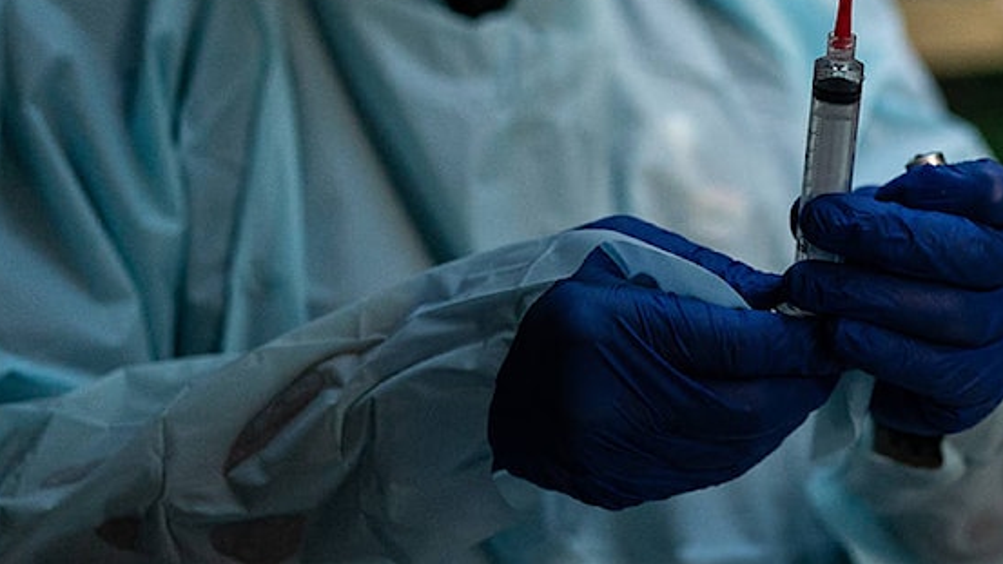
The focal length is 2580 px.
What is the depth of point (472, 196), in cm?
103.1
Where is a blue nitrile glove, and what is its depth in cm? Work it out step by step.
Pixel: (652, 381)
Edges: (488, 414), (829, 349)
Apparent size = √((829 - 488)² + (414 - 349)²) = 347 px
Actual size ≈ 11.3 cm
Depth = focal length × actual size / apparent size = 2580 × 11.3 / 347 = 84.0 cm
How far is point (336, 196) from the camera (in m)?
1.022
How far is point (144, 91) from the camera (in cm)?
100.8
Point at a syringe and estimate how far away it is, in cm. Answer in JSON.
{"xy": [831, 107], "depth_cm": 84.7}
